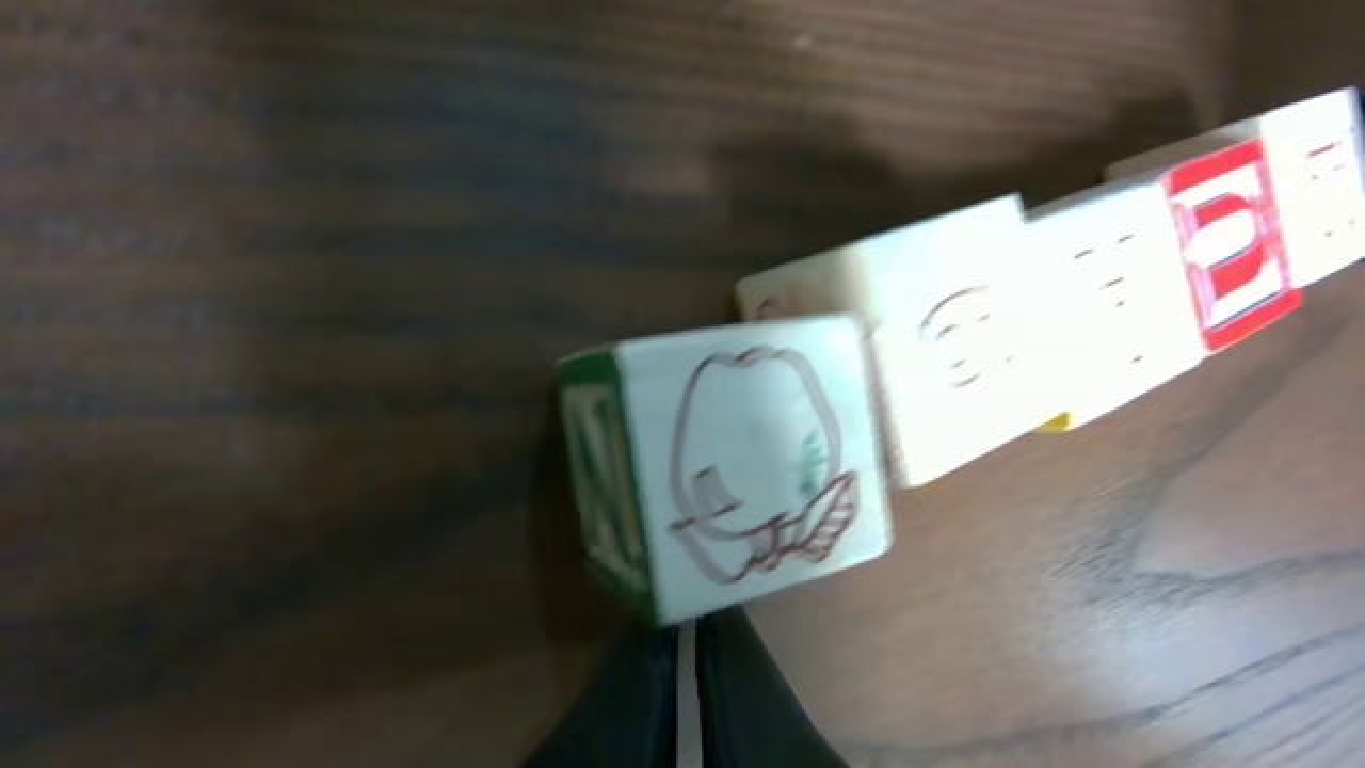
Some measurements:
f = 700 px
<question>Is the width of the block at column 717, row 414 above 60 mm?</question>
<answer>no</answer>
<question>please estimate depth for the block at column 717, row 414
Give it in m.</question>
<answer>It's about 0.074 m away.</answer>
